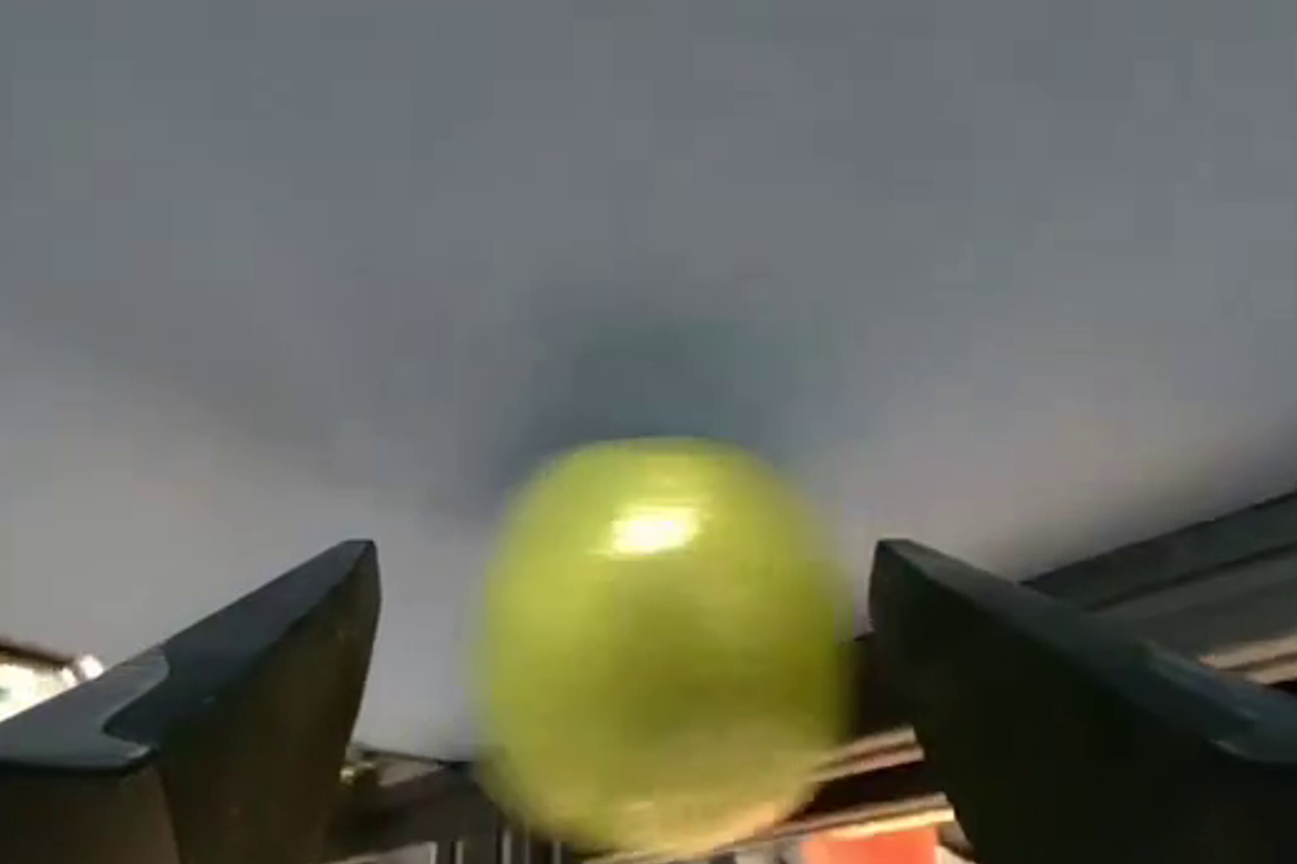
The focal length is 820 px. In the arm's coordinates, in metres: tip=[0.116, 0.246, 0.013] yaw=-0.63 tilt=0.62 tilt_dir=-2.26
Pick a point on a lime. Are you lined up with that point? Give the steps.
Lime: at (662, 637)
Spot straight below the gripper: (649, 591)
Error right in the picture ≈ 0.001 m
Error up in the picture ≈ 0.008 m, after correcting for the viewing angle (in raw pixels, the point is below the landing spot)
Picture right, in the arm's axes = (cos(yaw), sin(yaw)) = (cos(-0.63), sin(-0.63)) = (0.808, -0.589)
Picture up, in the arm's axes = (-sin(yaw), cos(yaw)) = (0.589, 0.808)
Move = error right * picture right + error up * picture up = 0.001 * (0.808, -0.589) + 0.008 * (0.589, 0.808) = (0.006, 0.006) m
New position = tip + move = (0.116, 0.246) + (0.006, 0.006) = (0.122, 0.252) m
Distance to move = sqrt(0.006^2 + 0.006^2) = 0.008 m
Lined up (within 0.02 m)? 0.008 < 0.02, so yes
